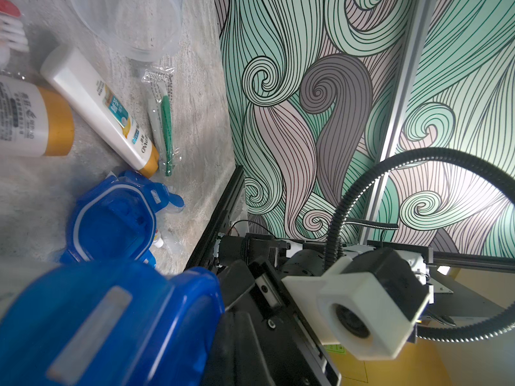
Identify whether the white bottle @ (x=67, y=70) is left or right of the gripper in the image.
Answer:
left
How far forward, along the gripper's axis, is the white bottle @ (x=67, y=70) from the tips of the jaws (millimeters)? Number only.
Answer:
106
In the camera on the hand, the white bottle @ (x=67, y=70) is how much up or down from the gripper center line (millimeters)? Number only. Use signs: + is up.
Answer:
94
